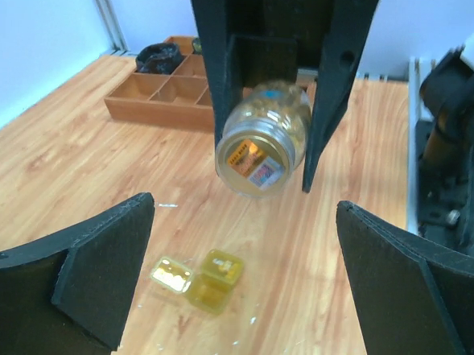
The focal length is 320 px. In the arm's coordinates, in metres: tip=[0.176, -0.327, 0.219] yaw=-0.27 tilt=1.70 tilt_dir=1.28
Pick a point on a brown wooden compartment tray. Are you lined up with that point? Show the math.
Brown wooden compartment tray: pixel (177, 111)
Spot straight below the gripper: (271, 348)
Error right in the picture ≈ -0.136 m
Error up in the picture ≈ 0.335 m
Picture right, in the arm's axes = (cos(yaw), sin(yaw)) = (cos(-0.27), sin(-0.27)) = (0.964, -0.267)
Picture up, in the arm's axes = (-sin(yaw), cos(yaw)) = (0.267, 0.964)
Move = error right · picture right + error up · picture up = -0.136 · (0.964, -0.267) + 0.335 · (0.267, 0.964) = (-0.042, 0.359) m
Goal = tip + move = (0.176, -0.327) + (-0.042, 0.359) = (0.134, 0.032) m
Length of the move = √((-0.042)² + 0.359²) = 0.361 m
Lined up (within 0.02 m)? 0.361 ≥ 0.02, so no
